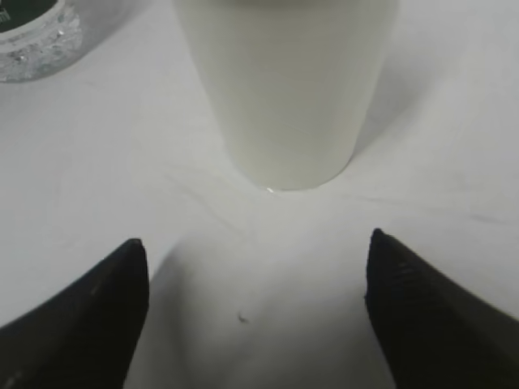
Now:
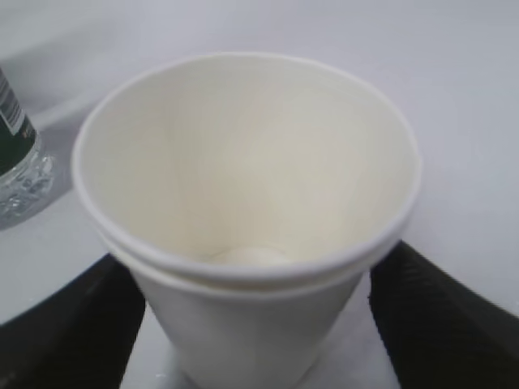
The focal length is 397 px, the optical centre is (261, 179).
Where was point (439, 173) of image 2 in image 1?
[454, 17]
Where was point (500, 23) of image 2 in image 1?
out of view
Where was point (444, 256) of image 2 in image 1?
[461, 80]
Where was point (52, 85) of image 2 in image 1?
out of view
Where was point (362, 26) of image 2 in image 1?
out of view
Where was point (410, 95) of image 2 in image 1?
out of view
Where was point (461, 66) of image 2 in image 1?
out of view
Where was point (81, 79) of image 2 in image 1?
out of view
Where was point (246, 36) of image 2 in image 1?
out of view
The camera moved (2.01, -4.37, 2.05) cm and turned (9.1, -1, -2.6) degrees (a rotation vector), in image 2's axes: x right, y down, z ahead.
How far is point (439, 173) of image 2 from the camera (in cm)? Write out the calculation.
In image 1: (454, 17)
Lens distortion: small
With the camera's turn undone = (454, 17) rotated by (-9.1, 1, 2.6) degrees = (459, 94)
Shift in y = 94 - 173 = -79 px
Pixels from centre = 94 - 179 = -85 px
Depth = (focal length * move down - pixels from centre * move ahead) / shift = (397 * (-4.37) - (-85) * 2.05) / (-79) = (-1734.89 - (-174.25)) / (-79) = -1560.64 / (-79) = 19.8 cm
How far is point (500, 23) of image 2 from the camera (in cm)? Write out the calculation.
In image 1: out of view, so can't triangulate
Estimated depth ≈ 32.2 cm
